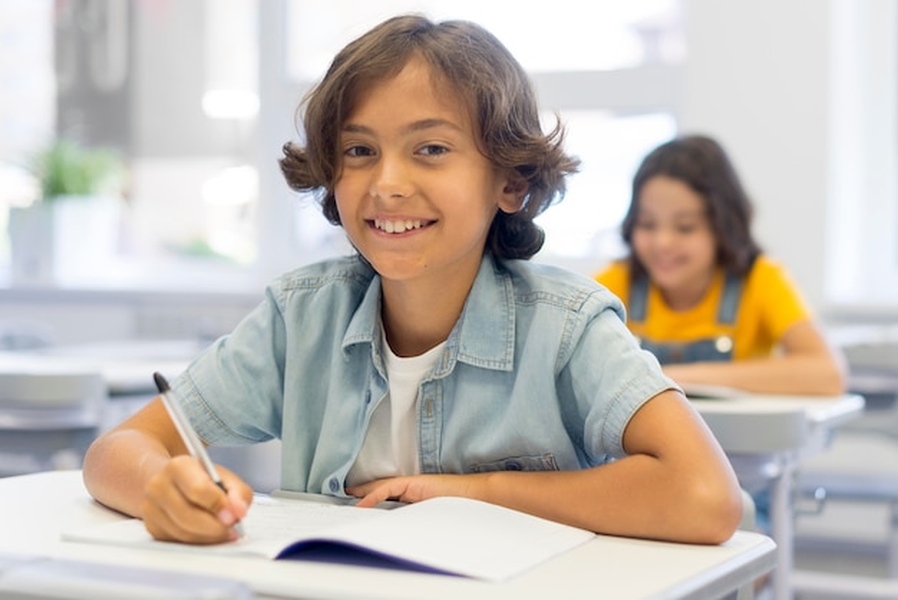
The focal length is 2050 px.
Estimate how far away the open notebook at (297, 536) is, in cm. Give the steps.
Edge pixels: (64, 536), (593, 536)
Real size ≈ 31.3 cm
Size in pixels = 593 − 64 = 529 px
Depth = focal length × real size ÷ size in pixels = 2050 × 31.3 ÷ 529 = 121.3 cm
